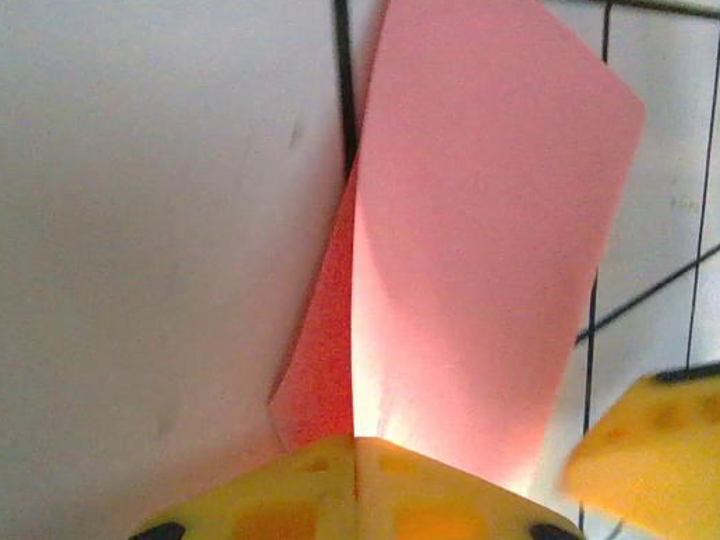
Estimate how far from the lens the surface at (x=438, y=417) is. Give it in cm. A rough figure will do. About 13 cm from the camera.
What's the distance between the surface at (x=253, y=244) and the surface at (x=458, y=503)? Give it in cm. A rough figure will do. Just about 5 cm.
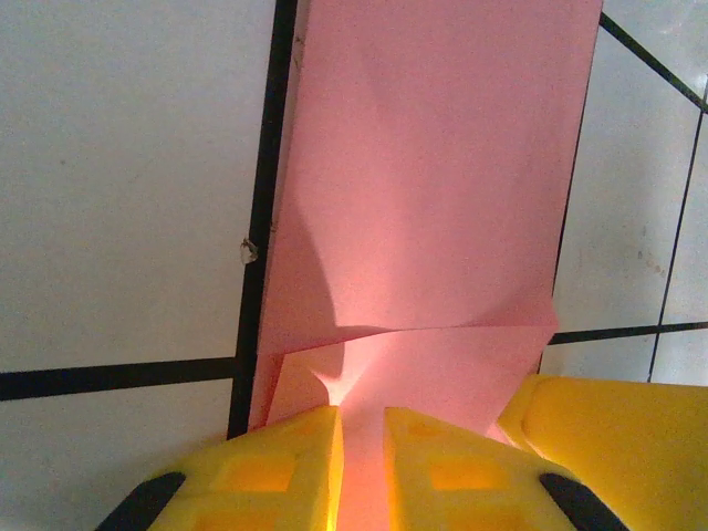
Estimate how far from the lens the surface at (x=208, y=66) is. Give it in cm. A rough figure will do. About 7 cm from the camera.
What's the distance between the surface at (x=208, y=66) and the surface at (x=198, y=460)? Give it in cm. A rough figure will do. Just about 6 cm.
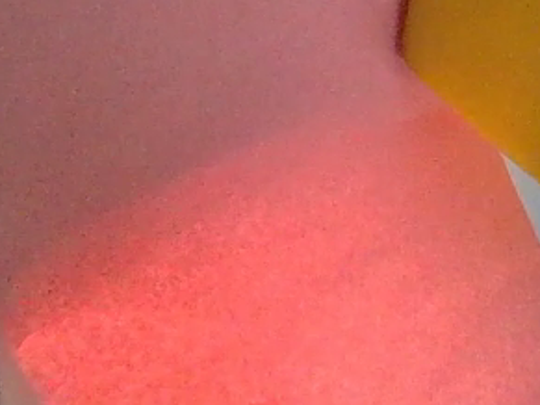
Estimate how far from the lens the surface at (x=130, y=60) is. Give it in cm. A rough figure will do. About 9 cm from the camera.
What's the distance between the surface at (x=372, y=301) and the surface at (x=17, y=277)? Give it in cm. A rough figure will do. Just about 7 cm.
